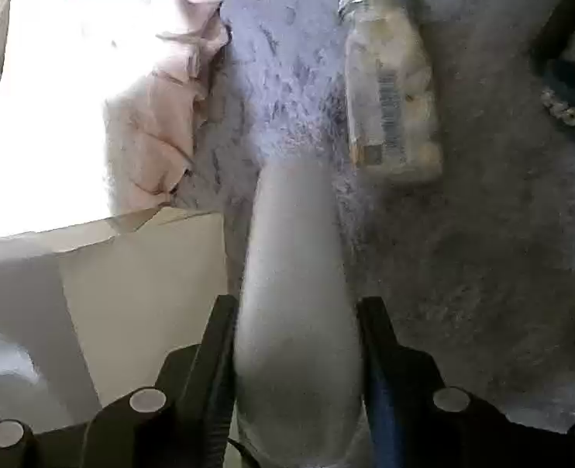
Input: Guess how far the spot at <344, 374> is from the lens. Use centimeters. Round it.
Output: About 10 centimeters from the camera.
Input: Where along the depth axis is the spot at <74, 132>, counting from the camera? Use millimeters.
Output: I'd estimate 390 millimeters.
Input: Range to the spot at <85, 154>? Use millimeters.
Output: 388 millimeters or so.
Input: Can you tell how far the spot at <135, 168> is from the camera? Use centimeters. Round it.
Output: Approximately 36 centimeters.
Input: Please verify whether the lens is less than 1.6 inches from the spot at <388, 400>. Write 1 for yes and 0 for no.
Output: 0
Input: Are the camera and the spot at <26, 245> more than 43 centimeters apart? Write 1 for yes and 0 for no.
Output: 0
